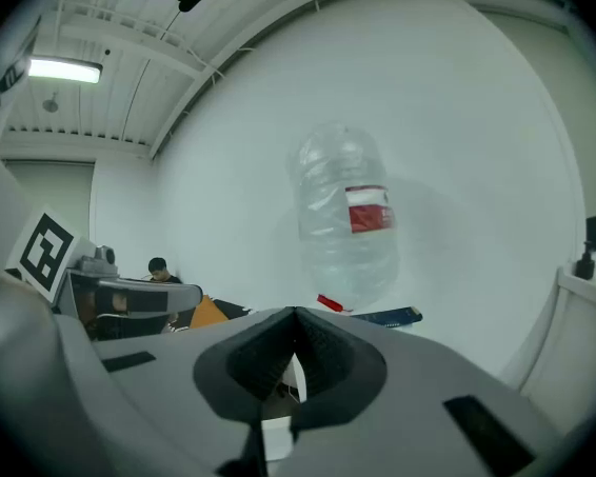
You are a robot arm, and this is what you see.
the point at 196,271 minus the point at 388,317 depth: 996mm
depth at the point at 395,159: 487mm
distant one of the point at 262,286, the point at 361,203: the point at 262,286
distance from camera to the point at 180,186: 1441mm
depth of the point at 389,124: 478mm
